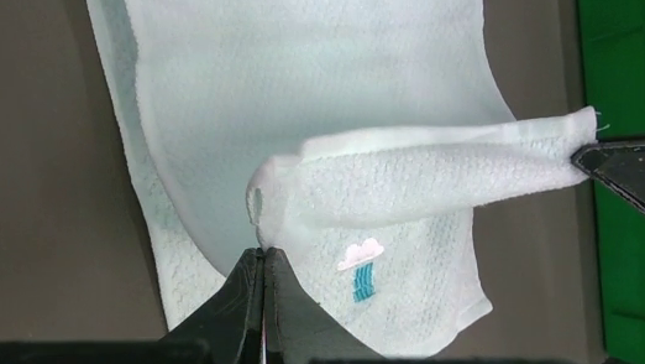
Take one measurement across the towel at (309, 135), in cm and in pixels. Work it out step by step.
Real size ≈ 22.6 cm
Endpoints: (116, 116), (564, 160)
Size in pixels = √((564 - 116)² + (160 - 116)²) = 450 px
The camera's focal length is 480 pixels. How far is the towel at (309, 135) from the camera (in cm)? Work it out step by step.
Depth = focal length · real size / size in pixels = 480 · 22.6 / 450 = 24.1 cm
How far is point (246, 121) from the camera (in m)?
0.227
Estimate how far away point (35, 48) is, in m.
0.191
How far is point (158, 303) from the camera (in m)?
0.220
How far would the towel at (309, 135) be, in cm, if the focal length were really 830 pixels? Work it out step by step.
Depth = focal length · real size / size in pixels = 830 · 22.6 / 450 = 41.7 cm
